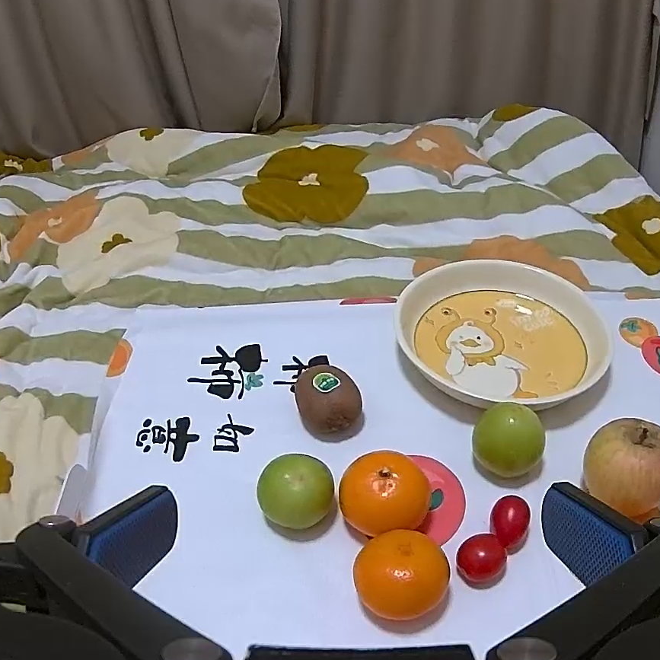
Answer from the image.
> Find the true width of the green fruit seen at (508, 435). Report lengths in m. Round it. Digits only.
0.05
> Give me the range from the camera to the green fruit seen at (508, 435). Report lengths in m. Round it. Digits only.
0.39
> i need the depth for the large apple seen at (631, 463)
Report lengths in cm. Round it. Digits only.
35
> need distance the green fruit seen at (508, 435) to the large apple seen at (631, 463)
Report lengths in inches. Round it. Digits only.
4
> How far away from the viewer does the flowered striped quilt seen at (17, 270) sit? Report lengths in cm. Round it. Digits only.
96
